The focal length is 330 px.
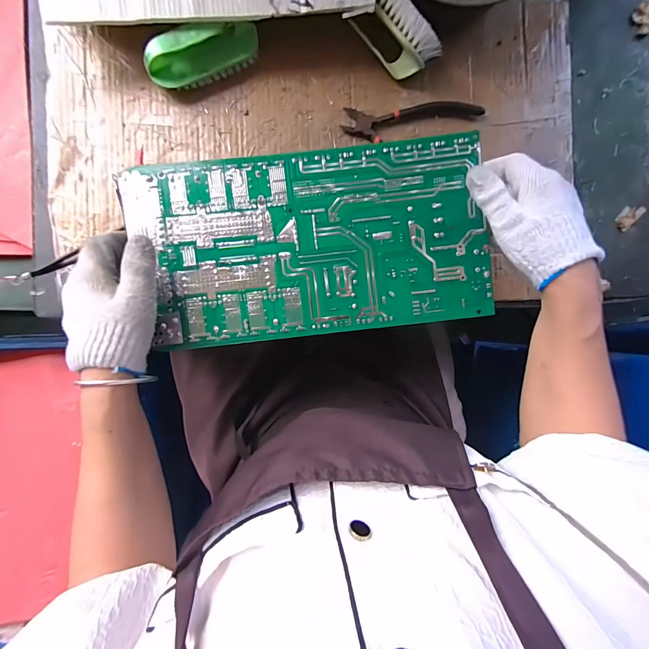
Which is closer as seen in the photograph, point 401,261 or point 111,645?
point 111,645

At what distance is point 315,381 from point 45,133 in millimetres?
458

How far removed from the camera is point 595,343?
0.932 ft

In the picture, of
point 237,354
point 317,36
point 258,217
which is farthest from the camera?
point 237,354

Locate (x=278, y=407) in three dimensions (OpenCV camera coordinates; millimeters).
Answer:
(-72, 131, 525)

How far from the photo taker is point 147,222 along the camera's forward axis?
0.33 meters

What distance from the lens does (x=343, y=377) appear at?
0.54 meters

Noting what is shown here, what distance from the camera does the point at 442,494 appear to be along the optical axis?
9.02 inches

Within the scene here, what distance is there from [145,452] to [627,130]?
2.129ft

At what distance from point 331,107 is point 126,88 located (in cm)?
23.2

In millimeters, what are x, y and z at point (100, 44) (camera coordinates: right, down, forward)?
(-249, -312, 371)

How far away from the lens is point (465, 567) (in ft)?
0.62

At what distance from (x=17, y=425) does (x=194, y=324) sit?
622 millimetres

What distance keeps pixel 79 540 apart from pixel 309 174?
0.39 metres

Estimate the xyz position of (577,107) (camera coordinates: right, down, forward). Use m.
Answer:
(0.306, -0.262, 0.402)

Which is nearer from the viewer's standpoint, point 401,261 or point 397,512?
point 397,512

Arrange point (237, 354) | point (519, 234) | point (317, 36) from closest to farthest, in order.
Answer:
point (519, 234) < point (317, 36) < point (237, 354)

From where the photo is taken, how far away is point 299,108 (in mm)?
387

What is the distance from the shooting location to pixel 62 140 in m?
0.37

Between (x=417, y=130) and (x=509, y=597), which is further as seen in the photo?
(x=417, y=130)

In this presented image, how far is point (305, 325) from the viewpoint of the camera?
34.8 centimetres

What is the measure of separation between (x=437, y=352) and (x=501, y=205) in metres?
0.32

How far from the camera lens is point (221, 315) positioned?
0.34 m
